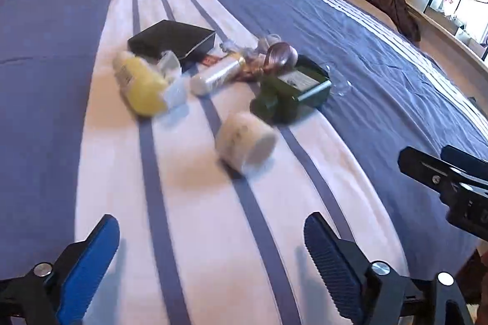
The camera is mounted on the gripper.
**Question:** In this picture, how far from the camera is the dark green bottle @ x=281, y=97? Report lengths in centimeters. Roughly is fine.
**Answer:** 20 centimeters.

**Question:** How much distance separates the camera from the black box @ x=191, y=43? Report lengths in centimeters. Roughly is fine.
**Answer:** 24 centimeters.

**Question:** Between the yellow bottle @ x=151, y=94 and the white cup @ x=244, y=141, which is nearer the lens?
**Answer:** The white cup.

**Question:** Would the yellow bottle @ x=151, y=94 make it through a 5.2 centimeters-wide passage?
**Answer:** Yep.

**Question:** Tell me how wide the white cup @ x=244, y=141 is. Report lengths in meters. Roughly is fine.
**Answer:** 0.04 meters.

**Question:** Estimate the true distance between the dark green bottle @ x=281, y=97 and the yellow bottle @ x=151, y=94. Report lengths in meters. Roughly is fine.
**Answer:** 0.10 meters.

